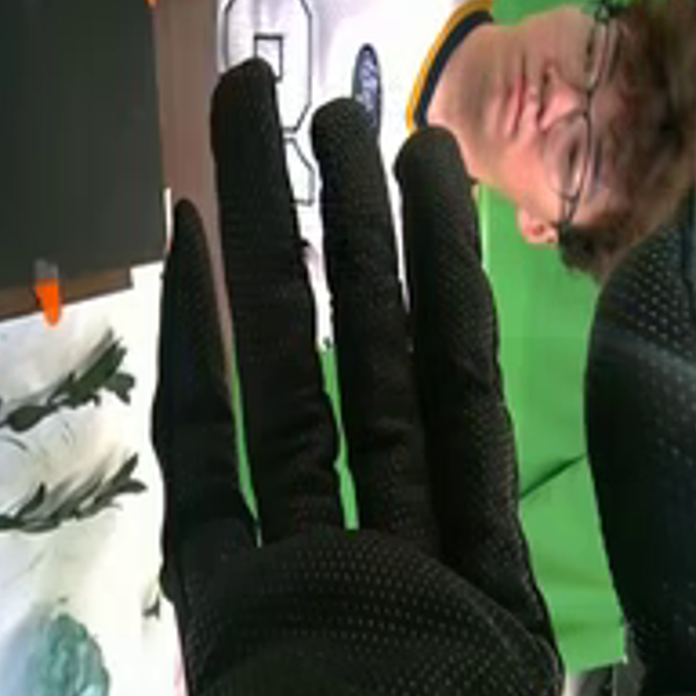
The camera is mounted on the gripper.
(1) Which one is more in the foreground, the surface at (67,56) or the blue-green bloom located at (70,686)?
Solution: It looks like the blue-green bloom located at (70,686) is nearer.
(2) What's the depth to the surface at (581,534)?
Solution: The surface at (581,534) sits about 1298 millimetres away.
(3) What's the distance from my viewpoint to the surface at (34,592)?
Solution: I'd estimate 190 millimetres.
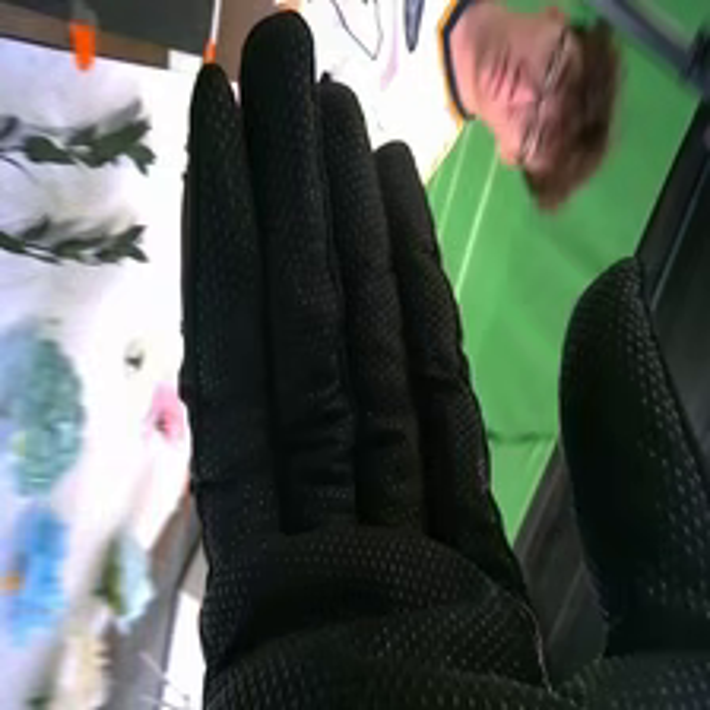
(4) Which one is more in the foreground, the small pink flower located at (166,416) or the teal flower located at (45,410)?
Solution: It looks like the teal flower is nearer.
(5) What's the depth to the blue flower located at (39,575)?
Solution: The blue flower located at (39,575) sits about 216 millimetres away.
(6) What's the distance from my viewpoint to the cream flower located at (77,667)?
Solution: I'd estimate 267 millimetres.
